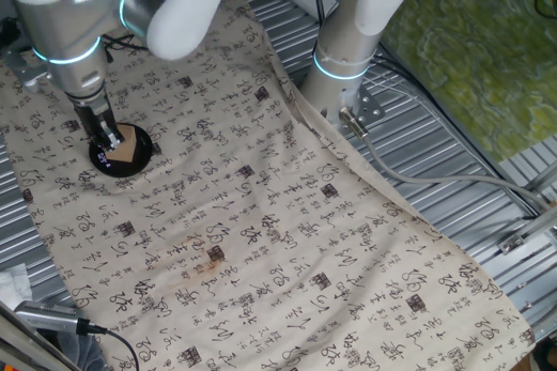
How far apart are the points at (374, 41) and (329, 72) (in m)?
0.115
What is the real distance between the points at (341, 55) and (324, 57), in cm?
4.6
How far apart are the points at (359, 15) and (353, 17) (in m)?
0.020
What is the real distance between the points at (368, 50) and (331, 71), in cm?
8.7
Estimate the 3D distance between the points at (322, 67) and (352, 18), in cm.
15.8
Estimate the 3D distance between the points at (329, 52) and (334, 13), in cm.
8.3
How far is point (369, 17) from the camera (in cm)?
91.6
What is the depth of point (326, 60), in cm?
105.8
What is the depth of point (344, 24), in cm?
96.3
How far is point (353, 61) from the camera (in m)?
1.032
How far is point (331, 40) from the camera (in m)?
1.011
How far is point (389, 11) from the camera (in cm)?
92.9
